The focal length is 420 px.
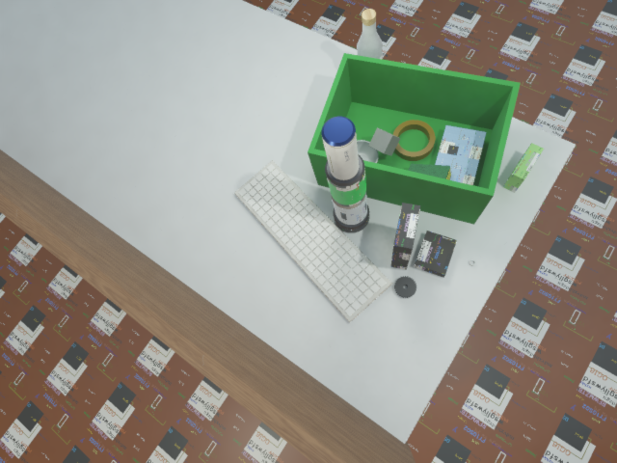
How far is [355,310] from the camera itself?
929 mm

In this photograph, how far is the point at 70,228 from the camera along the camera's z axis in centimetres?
69.9

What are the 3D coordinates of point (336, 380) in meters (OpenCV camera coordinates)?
(0.061, 0.320, 0.904)

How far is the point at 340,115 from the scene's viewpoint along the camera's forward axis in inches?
40.65

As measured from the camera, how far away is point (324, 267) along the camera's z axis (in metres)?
0.97

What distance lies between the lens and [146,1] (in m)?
1.34

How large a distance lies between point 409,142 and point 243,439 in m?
1.37

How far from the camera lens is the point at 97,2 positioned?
4.507 ft

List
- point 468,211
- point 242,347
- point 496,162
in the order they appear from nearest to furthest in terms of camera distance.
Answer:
point 242,347 → point 496,162 → point 468,211

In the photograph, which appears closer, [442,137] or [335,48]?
[442,137]

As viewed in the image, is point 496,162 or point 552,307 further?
point 552,307

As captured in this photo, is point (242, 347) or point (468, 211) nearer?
point (242, 347)

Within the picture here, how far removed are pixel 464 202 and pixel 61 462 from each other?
197.3cm

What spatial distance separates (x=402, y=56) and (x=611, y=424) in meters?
1.83

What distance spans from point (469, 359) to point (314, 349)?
1.01 metres

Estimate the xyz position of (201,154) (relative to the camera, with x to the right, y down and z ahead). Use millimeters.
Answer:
(-287, -206, 1132)

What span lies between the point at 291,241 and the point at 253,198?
0.16 m

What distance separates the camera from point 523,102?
6.493ft

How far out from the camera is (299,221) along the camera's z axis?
1.01m

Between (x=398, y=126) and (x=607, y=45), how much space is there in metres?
1.66

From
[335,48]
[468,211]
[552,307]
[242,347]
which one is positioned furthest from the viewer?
[552,307]

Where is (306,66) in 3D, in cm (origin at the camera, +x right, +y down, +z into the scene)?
(-0.7, -45.9, 116.8)

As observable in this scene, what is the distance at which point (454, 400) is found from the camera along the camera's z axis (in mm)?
1641
